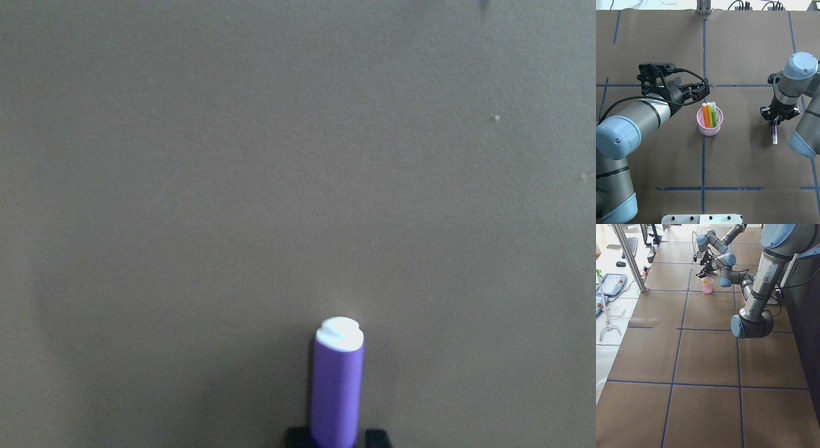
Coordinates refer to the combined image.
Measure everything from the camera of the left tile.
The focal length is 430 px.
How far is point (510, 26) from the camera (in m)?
0.132
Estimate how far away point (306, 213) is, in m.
0.140
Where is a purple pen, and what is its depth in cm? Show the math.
Position in the image: (337, 390)
Edge pixels: (310, 380), (361, 385)
Span in pixels = sqrt((361 - 310)^2 + (385 - 380)^2) = 51 px
Real span: about 1.6 cm
Depth = focal length * real span / span in pixels = 430 * 1.6 / 51 = 13.5 cm
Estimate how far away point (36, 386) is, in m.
0.147
